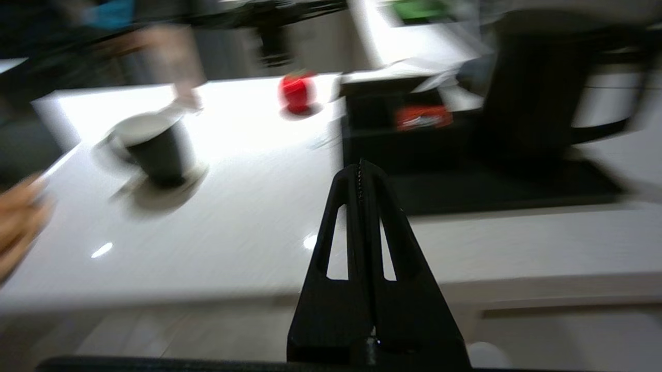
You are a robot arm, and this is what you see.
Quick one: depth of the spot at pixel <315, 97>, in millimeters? Around 662 millimeters
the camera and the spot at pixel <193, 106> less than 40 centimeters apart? Nope
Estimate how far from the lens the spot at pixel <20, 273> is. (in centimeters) Around 36.7 centimeters
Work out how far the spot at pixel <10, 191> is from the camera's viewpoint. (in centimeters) Around 44.2 centimeters
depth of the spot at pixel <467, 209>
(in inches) Around 15.4 inches
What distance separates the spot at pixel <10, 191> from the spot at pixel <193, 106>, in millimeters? Around 333 millimeters
